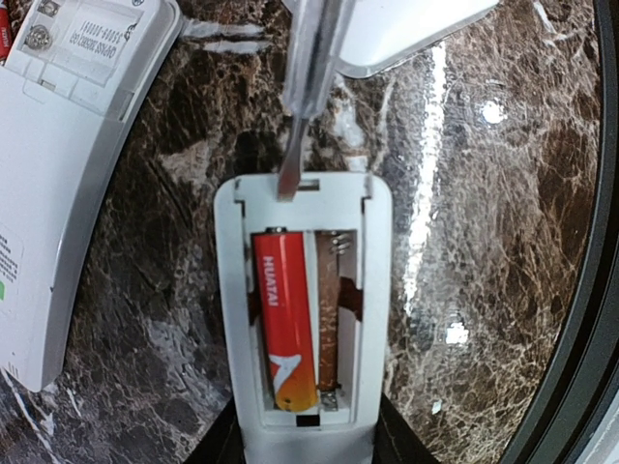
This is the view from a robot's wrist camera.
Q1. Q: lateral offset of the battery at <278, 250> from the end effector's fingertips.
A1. 7mm to the left

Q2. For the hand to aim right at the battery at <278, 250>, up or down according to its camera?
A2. up

